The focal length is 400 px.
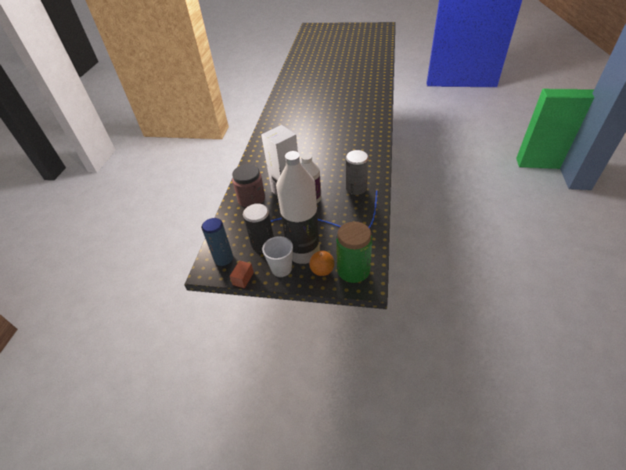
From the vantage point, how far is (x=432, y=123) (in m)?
2.583

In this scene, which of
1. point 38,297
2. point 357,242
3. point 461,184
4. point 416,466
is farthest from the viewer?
point 461,184

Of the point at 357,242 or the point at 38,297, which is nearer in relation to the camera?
the point at 357,242

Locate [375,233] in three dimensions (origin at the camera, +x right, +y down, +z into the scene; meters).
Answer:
(0.172, -0.005, 1.102)

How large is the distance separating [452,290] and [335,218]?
32.11 inches

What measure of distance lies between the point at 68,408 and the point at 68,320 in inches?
15.89

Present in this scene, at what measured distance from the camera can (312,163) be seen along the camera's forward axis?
111.9cm

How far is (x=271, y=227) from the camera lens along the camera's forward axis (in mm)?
1045

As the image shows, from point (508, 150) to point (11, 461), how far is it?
8.854ft

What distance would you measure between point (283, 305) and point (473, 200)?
1139 millimetres

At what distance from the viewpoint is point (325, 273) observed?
0.985m

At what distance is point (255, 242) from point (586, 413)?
124.8 centimetres

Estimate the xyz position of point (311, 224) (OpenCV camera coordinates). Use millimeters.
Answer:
(-5, -25, 951)

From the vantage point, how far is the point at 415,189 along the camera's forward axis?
2151mm

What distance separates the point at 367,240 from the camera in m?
0.897

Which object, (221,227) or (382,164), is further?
(382,164)

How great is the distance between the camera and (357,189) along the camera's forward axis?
1194mm

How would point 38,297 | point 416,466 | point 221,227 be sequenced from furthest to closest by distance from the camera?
point 38,297 > point 416,466 > point 221,227

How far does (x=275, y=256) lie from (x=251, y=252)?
85 mm

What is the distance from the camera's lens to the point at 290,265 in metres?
1.007

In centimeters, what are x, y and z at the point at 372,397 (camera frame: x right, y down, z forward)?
(21.0, 57.6, 141.3)

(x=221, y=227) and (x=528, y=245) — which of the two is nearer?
(x=221, y=227)

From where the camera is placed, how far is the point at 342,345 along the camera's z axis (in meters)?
1.557
